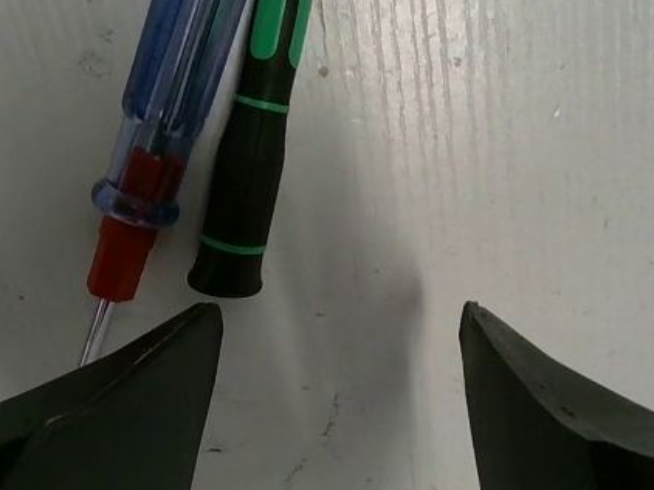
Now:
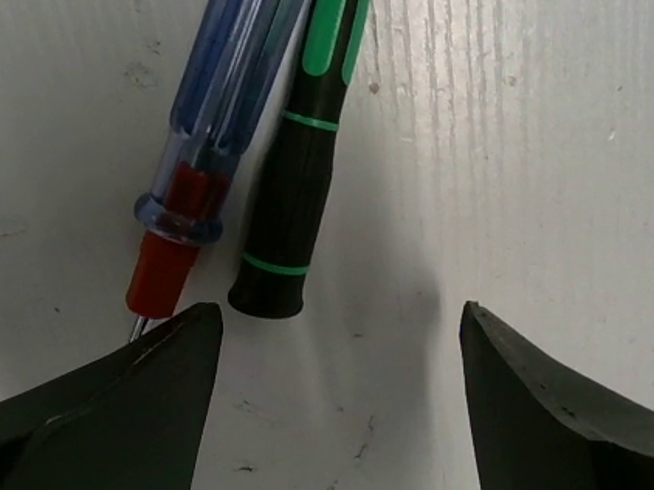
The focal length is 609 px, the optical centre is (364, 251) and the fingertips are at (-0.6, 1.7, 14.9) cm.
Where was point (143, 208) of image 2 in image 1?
[100, 193]
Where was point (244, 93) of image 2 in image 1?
[192, 78]
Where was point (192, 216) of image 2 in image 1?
[148, 199]
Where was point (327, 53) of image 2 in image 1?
[274, 37]
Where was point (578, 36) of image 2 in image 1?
[520, 17]
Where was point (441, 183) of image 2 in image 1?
[394, 162]
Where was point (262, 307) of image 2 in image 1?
[221, 287]
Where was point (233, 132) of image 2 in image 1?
[184, 116]
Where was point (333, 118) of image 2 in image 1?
[283, 101]
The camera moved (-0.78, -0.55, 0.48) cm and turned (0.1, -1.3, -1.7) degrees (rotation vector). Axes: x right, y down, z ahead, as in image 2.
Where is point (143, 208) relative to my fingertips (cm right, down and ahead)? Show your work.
Same point in image 1: (100, 193)
Lens distortion: small
With the camera's turn undone = (100, 193) rotated by (-0.1, 1.3, 1.7) degrees = (118, 187)
Parallax in x = 118 - 143 = -25 px
Pixels from centre = 118 - 364 = -246 px
Depth = (focal length * move right - pixels from centre * move ahead) / parallax = (609 * (-0.78) - (-246) * 0.48) / (-25) = (-475.02 - (-118.08)) / (-25) = -356.94 / (-25) = 14.3 cm
Right of the camera = (x - centre x) * depth / focal length = (143 - 364) * 14.3 / 609 = -5.2 cm
Down from the camera = (y - centre y) * depth / focal length = (208 - 251) * 14.3 / 609 = -1.0 cm
From the fingertips = (right, down, depth) - fingertips = (-5.2, -1.0, 14.3) - (-0.6, 1.7, 14.9) = (-4.6, -2.7, -0.6) cm
If I closed now, would that point be between the fingertips? no
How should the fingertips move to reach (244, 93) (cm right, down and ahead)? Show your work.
Same point in image 1: (192, 78)
Lens distortion: small
With the camera's turn undone = (192, 78) rotated by (-0.1, 1.3, 1.7) degrees = (212, 75)
Parallax in x = 212 - 244 = -32 px
Pixels from centre = 212 - 364 = -152 px
Depth = (focal length * move right - pixels from centre * move ahead) / parallax = (609 * (-0.78) - (-152) * 0.48) / (-32) = (-475.02 - (-72.96)) / (-32) = -402.06 / (-32) = 12.6 cm
Right of the camera = (x - centre x) * depth / focal length = (244 - 364) * 12.6 / 609 = -2.5 cm
Down from the camera = (y - centre y) * depth / focal length = (93 - 251) * 12.6 / 609 = -3.3 cm
From the fingertips = (right, down, depth) - fingertips = (-2.5, -3.3, 12.6) - (-0.6, 1.7, 14.9) = (-1.9, -5.0, -2.3) cm
If I closed now, would that point be between the fingertips? no
